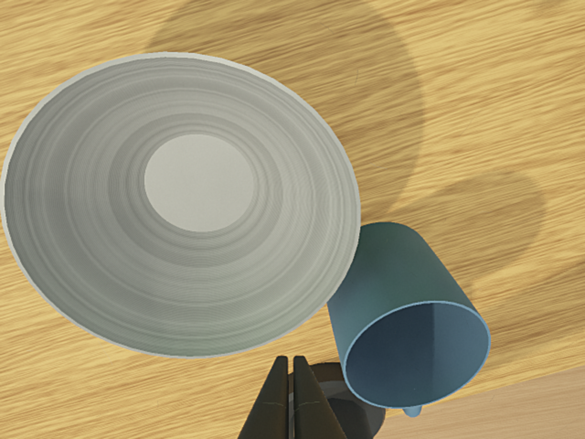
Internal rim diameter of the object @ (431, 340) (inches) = 2.8
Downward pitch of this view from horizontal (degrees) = 60
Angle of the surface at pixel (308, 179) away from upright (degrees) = 43
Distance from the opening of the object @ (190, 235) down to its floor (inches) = 2.0
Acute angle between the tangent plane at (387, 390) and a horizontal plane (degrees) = 90
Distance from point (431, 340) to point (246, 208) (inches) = 5.4
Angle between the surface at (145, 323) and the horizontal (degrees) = 52
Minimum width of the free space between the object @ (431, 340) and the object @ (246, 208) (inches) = 0.4
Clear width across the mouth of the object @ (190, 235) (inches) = 5.9
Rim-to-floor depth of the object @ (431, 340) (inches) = 2.8
